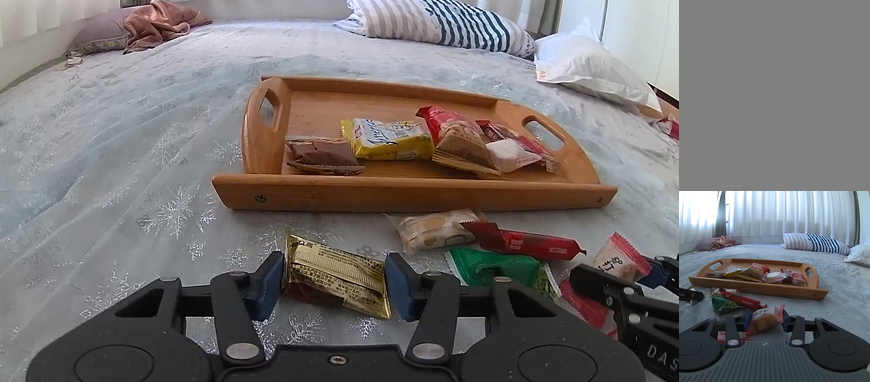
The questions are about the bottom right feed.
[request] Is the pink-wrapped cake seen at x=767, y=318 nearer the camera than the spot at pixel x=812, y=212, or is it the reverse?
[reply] the pink-wrapped cake seen at x=767, y=318
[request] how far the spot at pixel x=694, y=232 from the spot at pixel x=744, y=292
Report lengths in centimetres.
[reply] 142.2cm
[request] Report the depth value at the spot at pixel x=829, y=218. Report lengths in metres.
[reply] 1.350m
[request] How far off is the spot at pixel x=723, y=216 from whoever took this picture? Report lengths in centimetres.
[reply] 140.7cm
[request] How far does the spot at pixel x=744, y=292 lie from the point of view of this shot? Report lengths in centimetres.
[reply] 25.1cm
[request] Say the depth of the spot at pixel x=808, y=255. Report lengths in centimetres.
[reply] 85.7cm
